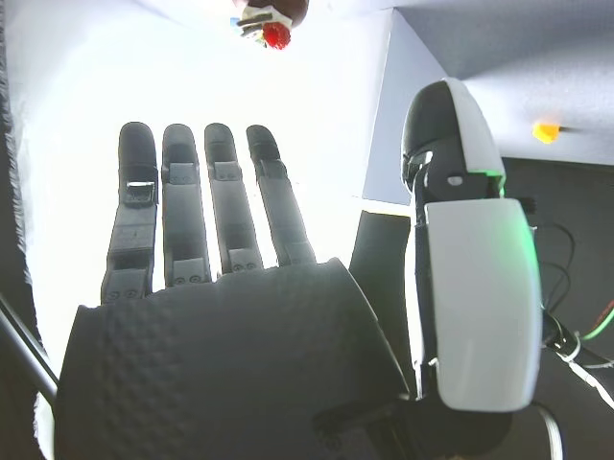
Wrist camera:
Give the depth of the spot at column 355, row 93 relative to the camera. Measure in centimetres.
28.9 centimetres
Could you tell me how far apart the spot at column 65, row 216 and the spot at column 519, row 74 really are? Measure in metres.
0.535 metres
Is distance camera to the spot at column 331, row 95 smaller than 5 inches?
nope
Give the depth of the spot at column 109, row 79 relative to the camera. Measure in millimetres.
327 millimetres
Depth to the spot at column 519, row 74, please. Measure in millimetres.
331 millimetres
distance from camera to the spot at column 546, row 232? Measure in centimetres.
82.4 centimetres
